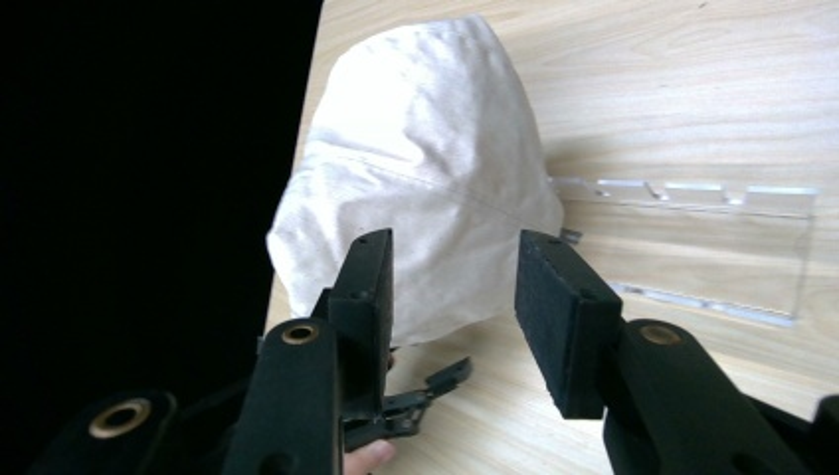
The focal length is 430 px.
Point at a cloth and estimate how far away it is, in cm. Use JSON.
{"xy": [426, 179], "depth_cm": 23.9}
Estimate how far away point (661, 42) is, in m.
0.318
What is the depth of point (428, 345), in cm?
43.2
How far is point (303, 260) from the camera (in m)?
0.235
